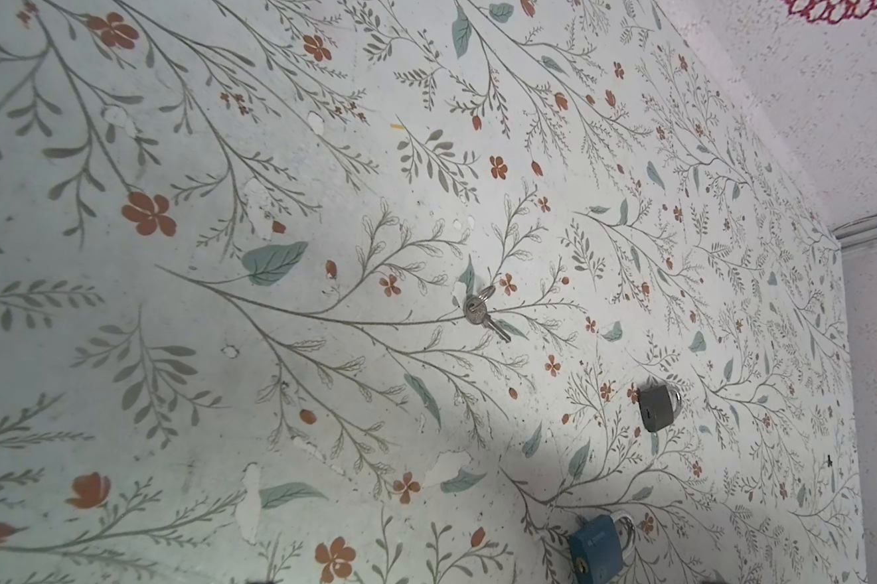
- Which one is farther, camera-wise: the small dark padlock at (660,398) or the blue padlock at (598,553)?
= small dark padlock
